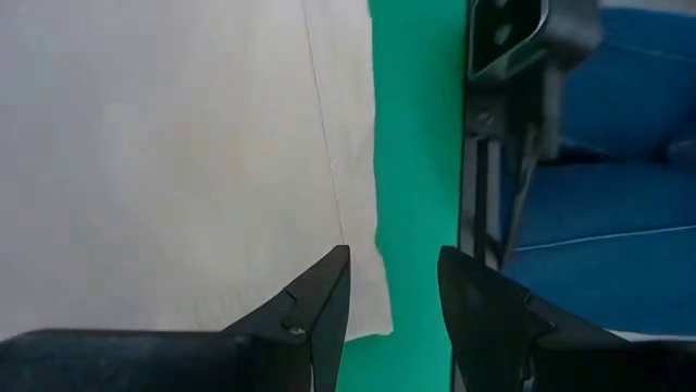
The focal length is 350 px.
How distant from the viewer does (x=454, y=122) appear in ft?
0.555

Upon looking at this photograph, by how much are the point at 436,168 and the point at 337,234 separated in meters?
0.056

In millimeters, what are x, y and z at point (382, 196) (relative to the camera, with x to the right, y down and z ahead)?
(14, -1, 155)

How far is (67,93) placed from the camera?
0.438ft

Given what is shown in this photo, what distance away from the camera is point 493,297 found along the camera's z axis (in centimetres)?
6.9

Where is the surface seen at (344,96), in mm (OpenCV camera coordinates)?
(-3, -47, 159)

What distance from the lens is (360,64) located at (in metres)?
0.163

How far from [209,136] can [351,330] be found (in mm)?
97

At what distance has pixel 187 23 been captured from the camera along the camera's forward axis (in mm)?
148

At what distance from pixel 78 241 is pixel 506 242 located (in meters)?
0.173

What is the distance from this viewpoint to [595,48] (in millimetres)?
131

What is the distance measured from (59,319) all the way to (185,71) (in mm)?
103

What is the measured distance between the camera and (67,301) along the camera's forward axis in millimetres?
122

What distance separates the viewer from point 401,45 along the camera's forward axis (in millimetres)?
170

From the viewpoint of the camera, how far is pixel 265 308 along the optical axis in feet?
0.214

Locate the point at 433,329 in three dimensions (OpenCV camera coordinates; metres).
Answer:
(0.035, 0.055, 0.150)

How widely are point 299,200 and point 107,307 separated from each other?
79mm

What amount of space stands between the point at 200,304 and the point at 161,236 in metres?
0.029
